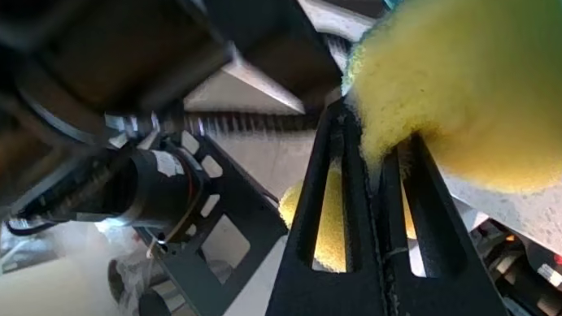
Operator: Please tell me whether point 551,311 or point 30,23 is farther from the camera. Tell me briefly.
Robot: Looks like point 551,311.
